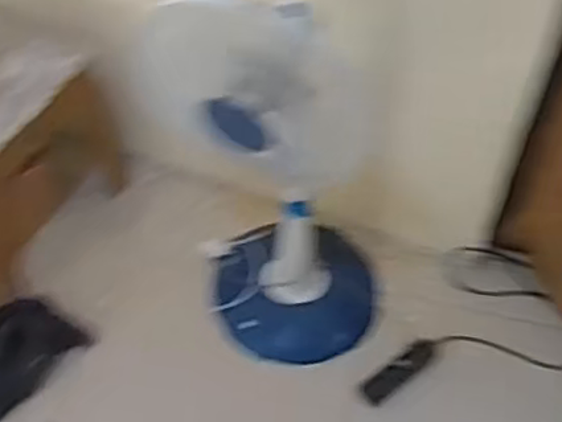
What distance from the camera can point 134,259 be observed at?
1.992 metres

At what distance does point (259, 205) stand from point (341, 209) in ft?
1.122

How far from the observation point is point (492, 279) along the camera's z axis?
1.926 metres

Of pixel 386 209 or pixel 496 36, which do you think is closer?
pixel 496 36

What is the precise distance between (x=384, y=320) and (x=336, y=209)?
1.008ft

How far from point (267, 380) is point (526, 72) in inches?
34.52

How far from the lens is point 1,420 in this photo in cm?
174.3

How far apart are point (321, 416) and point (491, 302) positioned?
18.63 inches

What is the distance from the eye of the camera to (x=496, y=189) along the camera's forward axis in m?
1.710

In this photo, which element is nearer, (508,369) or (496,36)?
(496,36)

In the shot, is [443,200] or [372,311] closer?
[443,200]

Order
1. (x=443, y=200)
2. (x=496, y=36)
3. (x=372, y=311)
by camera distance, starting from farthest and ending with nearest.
(x=372, y=311)
(x=443, y=200)
(x=496, y=36)

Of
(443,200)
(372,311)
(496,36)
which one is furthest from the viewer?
(372,311)

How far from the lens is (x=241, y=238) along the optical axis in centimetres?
200.5

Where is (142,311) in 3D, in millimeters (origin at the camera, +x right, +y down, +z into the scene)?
(-335, 240, 1921)

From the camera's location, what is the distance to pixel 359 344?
185.2cm

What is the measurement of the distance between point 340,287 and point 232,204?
1.230 ft

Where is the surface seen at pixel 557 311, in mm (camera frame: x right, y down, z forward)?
(610, 219, 1848)

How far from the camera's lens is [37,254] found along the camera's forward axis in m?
1.958

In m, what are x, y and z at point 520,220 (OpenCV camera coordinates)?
(0.525, 0.017, 1.814)

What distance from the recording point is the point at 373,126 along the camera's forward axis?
1607 mm

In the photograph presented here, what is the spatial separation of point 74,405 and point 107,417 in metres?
0.079

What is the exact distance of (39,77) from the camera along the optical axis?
1823 millimetres
